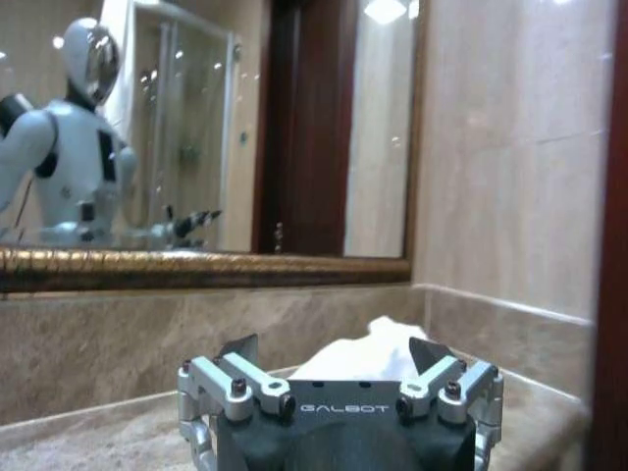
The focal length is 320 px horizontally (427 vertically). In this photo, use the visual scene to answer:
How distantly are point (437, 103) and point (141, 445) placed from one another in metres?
0.89

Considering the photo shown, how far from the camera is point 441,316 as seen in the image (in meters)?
0.83

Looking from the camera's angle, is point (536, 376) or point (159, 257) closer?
point (159, 257)

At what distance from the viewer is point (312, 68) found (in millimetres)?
1503

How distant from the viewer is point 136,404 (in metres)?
0.45

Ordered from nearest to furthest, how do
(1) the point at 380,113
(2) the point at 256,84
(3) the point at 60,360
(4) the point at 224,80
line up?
(3) the point at 60,360, (1) the point at 380,113, (2) the point at 256,84, (4) the point at 224,80

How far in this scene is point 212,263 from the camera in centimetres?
51.6

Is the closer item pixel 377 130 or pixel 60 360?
pixel 60 360

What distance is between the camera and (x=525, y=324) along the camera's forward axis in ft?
2.22

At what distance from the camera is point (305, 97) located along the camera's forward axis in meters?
1.54

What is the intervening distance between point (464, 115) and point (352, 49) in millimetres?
491

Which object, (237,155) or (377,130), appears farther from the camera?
(237,155)

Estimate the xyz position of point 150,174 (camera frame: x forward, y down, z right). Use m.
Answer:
(2.027, -0.313, -1.055)

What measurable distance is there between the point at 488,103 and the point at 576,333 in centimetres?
43.7

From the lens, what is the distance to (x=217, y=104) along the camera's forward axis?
6.783 ft

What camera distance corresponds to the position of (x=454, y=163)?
852 millimetres

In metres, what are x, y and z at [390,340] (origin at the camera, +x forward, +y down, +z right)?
(0.547, 0.129, 0.125)

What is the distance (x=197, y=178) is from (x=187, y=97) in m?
0.39

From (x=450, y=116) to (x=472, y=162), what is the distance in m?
0.12

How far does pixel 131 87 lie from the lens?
1780 millimetres

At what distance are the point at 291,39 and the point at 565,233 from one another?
1404mm

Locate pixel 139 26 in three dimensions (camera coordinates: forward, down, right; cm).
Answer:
(178.6, -89.9, -99.2)

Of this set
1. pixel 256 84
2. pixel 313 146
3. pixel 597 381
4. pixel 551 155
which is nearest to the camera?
pixel 597 381
